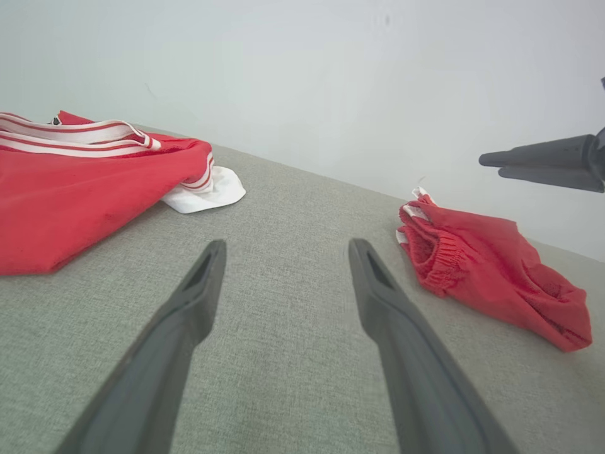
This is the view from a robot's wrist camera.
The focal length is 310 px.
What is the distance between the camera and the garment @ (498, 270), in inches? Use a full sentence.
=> Measured from the camera, the garment @ (498, 270) is 10.8 inches away.
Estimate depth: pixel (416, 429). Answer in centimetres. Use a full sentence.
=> Pixel (416, 429) has a depth from the camera of 5.7 centimetres.
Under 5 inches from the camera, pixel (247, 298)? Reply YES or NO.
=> NO
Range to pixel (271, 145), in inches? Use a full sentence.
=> Seen from the camera, pixel (271, 145) lies at a depth of 25.4 inches.
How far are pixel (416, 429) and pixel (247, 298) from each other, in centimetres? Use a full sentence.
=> The distance of pixel (416, 429) from pixel (247, 298) is about 18.1 centimetres.
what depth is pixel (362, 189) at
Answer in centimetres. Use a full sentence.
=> The depth of pixel (362, 189) is 47.9 centimetres.
